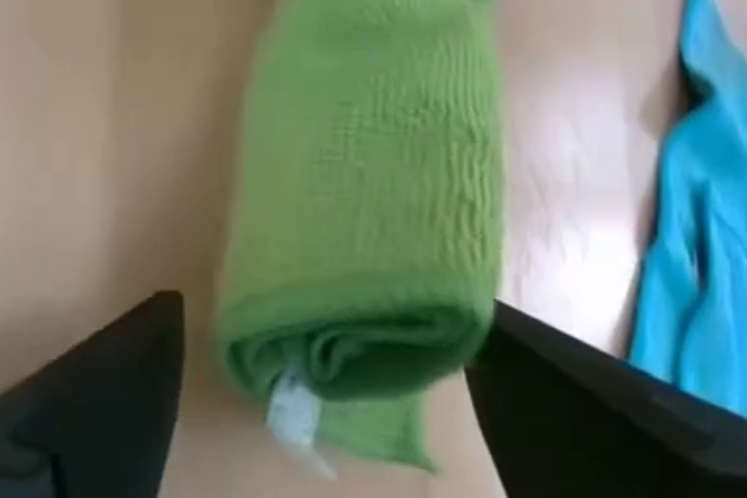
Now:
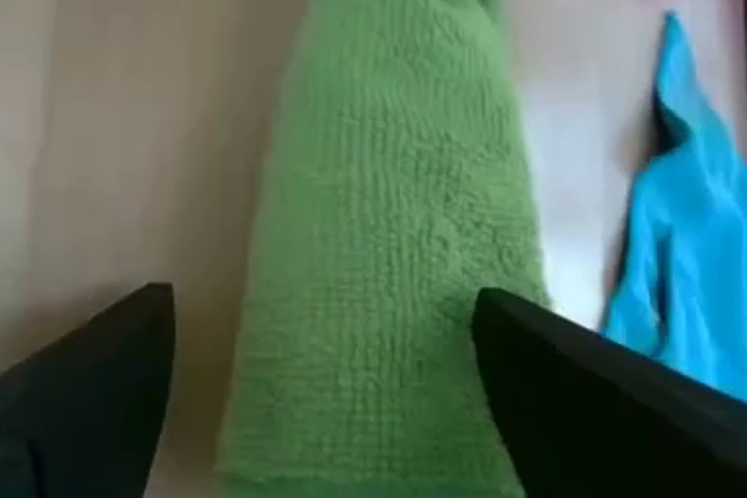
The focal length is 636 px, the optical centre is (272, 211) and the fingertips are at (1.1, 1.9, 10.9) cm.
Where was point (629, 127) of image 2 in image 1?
[654, 90]
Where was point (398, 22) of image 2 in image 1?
[365, 23]
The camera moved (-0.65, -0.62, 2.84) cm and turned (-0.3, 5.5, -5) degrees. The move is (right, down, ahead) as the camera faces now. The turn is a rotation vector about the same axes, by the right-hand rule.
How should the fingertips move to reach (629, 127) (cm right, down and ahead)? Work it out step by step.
In image 1: (654, 90)
Lens distortion: small
Corrected for the turn = (654, 90) rotated by (0.3, -5.5, 5) degrees = (584, 122)
Disparity in x = 584 - 629 = -45 px
Pixels from centre = 584 - 272 = 312 px
Depth = (focal length * move right - pixels from centre * move ahead) / disparity = (636 * (-0.65) - 312 * 2.84) / (-45) = (-413.4 - 886.08) / (-45) = -1299.48 / (-45) = 28.9 cm
Right of the camera ~ 16.4 cm
Down from the camera ~ -3.9 cm
Offset = (right, down, depth) - fingertips = (16.4, -3.9, 28.9) - (1.1, 1.9, 10.9) = (15.3, -5.8, 18.0) cm
Would closing now pinch that exact spot? no
